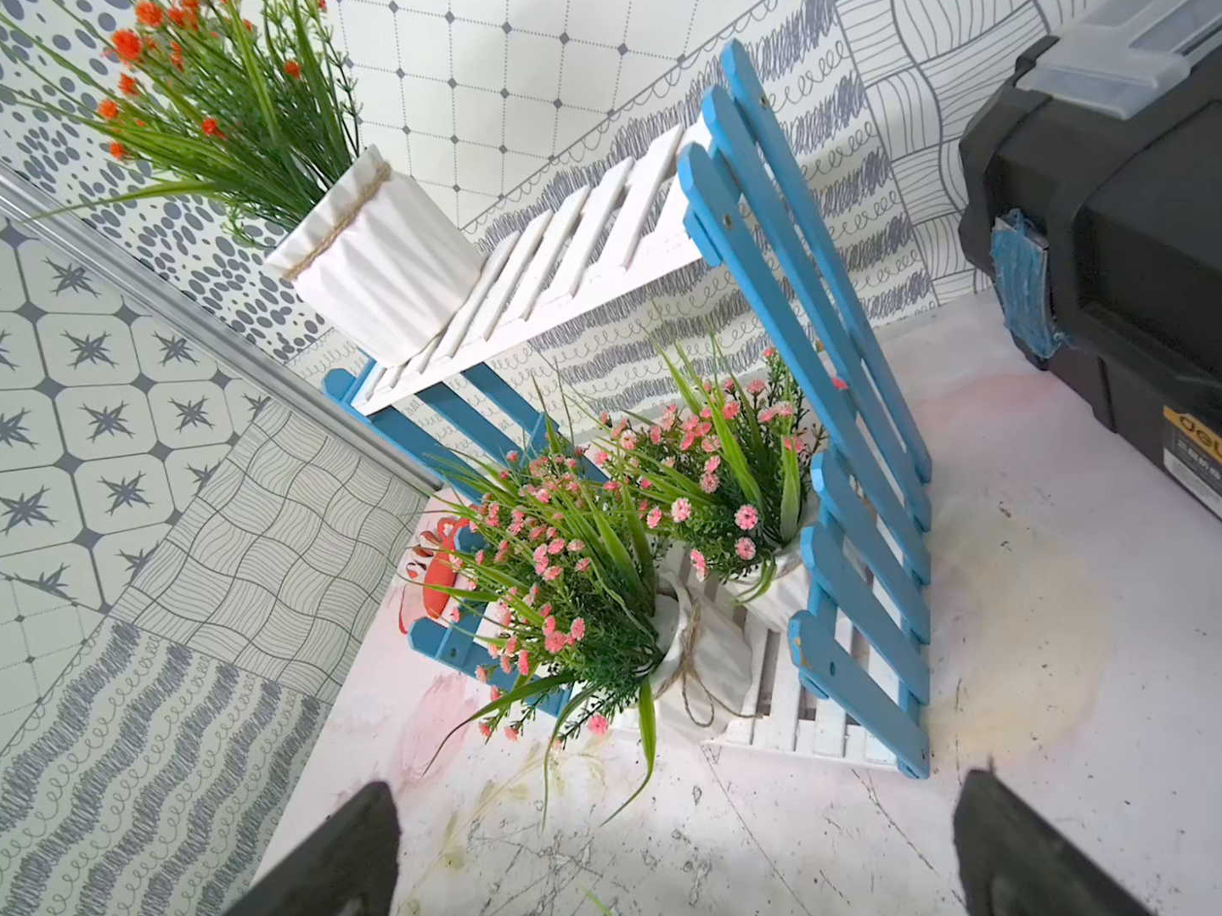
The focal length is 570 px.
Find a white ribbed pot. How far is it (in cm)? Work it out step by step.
Location: (391, 276)
Edges: (329, 321), (435, 204)
Span in the image = √((435 − 329)² + (321 − 204)²) = 158 px
Real span ≈ 8.4 cm
Distance = focal length × real span / span in the image = 570 × 8.4 / 158 = 30.3 cm
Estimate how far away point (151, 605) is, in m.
0.655
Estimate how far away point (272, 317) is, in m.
0.730
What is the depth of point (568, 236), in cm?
30.2
